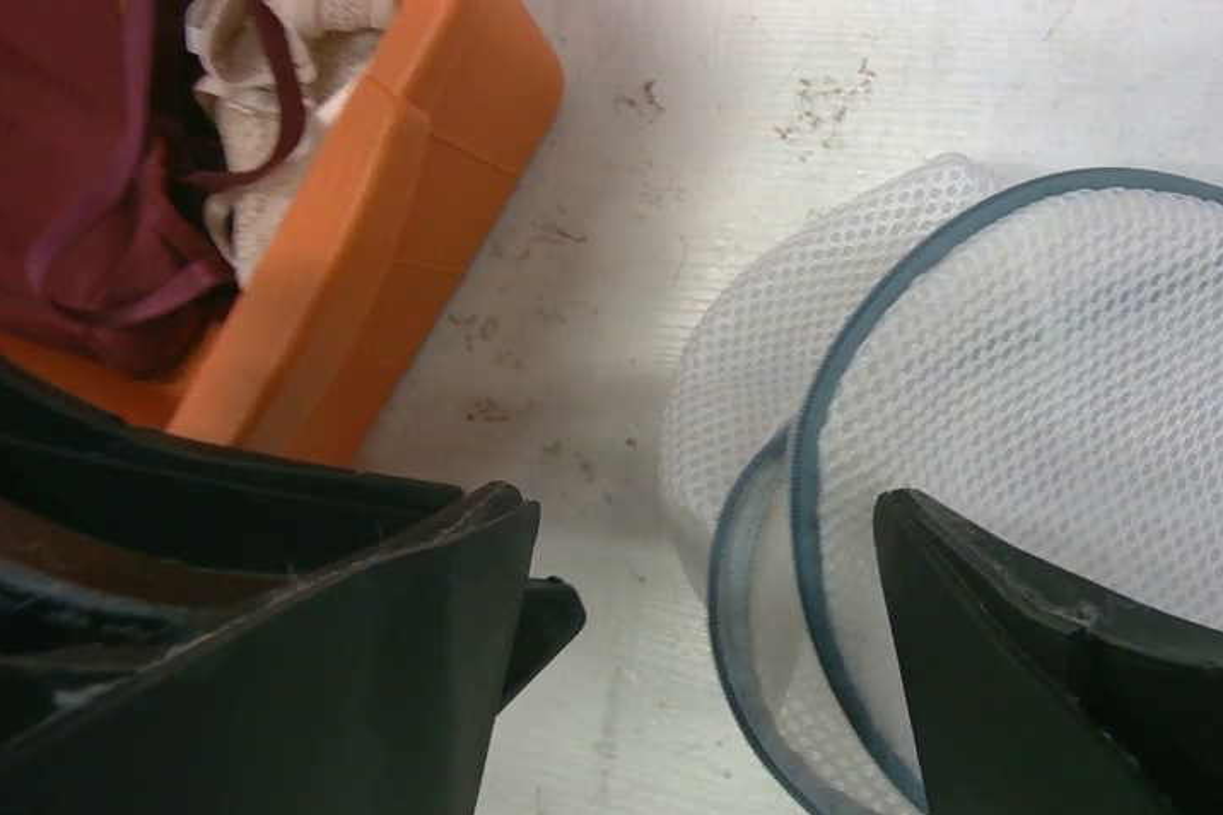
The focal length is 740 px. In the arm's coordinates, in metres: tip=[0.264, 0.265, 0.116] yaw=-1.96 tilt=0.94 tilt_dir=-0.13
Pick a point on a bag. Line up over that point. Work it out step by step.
Bag: at (115, 269)
Spot straight below the gripper: (813, 470)
Error right in the image ≈ -0.257 m
Error up in the image ≈ 0.075 m
Image right, in the arm's axes = (cos(yaw), sin(yaw)) = (cos(-1.96), sin(-1.96)) = (-0.379, -0.925)
Image up, in the arm's axes = (-sin(yaw), cos(yaw)) = (0.925, -0.379)
Move = error right * image right + error up * image up = -0.257 * (-0.379, -0.925) + 0.075 * (0.925, -0.379) = (0.167, 0.209) m
Target = tip + move = (0.264, 0.265) + (0.167, 0.209) = (0.431, 0.474) m
Length of the move = sqrt(0.167^2 + 0.209^2) = 0.268 m
Lined up to begin with (within 0.02 m)? 0.268 >= 0.02, so no
